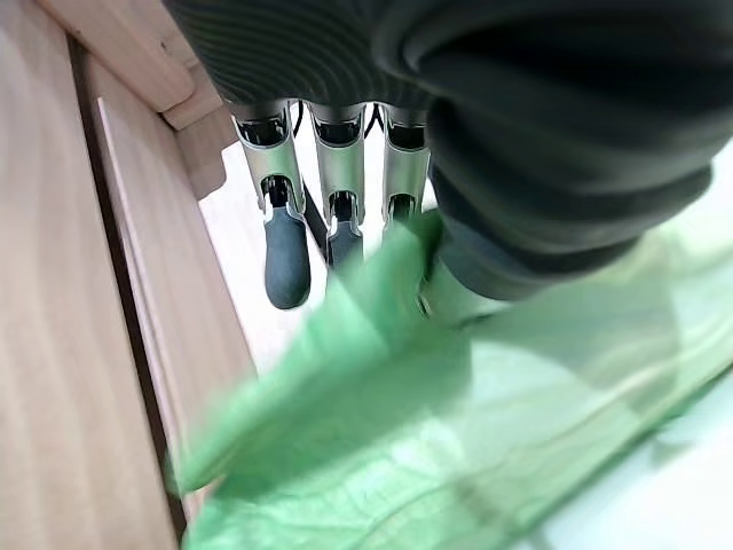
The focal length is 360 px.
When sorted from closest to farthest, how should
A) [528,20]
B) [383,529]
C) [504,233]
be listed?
[528,20], [504,233], [383,529]

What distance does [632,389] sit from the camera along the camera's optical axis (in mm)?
145

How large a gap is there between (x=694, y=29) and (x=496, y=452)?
13.8 cm

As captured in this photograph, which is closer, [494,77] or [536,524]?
[494,77]

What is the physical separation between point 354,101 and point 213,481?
4.81 inches

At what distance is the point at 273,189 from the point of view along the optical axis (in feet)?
0.420

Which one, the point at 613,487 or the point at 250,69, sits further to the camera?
the point at 613,487

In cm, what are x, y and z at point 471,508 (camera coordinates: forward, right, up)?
(14.0, 3.7, -8.1)

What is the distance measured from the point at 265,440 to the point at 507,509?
0.096 meters

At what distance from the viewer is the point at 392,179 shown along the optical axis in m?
0.146

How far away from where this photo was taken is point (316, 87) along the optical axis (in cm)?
7.8

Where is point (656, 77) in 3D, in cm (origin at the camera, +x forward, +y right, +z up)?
(4.1, 3.2, 2.5)

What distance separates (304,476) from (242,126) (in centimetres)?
12.2

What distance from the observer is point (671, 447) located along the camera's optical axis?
0.144 metres

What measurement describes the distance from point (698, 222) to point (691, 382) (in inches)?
2.97

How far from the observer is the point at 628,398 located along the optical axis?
0.472ft

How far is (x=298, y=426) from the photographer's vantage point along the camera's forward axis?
5.21 inches

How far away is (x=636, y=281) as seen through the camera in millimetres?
160

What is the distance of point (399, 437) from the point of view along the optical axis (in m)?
0.143

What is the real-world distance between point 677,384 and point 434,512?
0.110 meters

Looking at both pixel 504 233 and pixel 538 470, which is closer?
pixel 504 233

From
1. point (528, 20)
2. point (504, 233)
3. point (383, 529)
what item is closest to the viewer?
point (528, 20)

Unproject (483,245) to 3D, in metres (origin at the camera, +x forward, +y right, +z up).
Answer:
(0.079, 0.024, 0.011)
